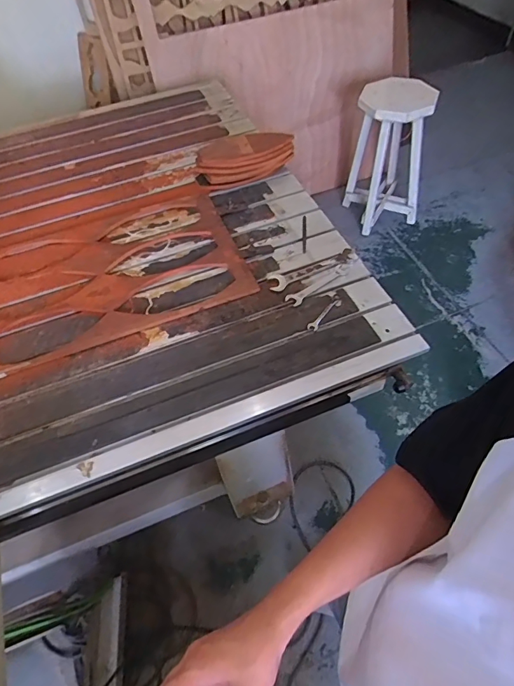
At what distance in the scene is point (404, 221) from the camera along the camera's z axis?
2.35 m

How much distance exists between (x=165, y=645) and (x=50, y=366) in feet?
3.09

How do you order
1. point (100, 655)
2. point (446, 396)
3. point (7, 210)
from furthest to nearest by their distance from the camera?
point (446, 396), point (7, 210), point (100, 655)

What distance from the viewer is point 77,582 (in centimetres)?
133.3

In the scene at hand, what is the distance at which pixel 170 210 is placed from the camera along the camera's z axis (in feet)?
4.39

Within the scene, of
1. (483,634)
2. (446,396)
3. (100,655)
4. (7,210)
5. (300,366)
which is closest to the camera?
(483,634)

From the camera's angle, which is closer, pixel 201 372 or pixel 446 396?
pixel 201 372

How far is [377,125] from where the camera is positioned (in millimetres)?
2006

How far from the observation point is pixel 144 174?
1.48 meters

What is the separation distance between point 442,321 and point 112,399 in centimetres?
154.0

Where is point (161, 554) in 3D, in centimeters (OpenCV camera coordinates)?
(-31.3, 69.7, 145.6)

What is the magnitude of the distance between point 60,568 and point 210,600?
1.500 feet

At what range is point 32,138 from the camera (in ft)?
5.21

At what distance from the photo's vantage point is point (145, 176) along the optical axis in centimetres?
147.4

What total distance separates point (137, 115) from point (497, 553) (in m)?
1.83

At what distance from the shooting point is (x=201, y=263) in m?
1.19

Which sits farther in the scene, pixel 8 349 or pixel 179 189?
pixel 179 189

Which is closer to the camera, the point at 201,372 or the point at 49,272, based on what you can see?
the point at 201,372

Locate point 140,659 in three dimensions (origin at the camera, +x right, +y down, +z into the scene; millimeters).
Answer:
(-342, 927, 1295)

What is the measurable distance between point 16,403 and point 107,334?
0.803 feet

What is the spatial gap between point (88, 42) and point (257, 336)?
1907 millimetres

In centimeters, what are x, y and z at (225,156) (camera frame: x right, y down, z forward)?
(-9.8, -57.7, 137.0)

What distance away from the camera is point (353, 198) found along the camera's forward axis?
2441 mm
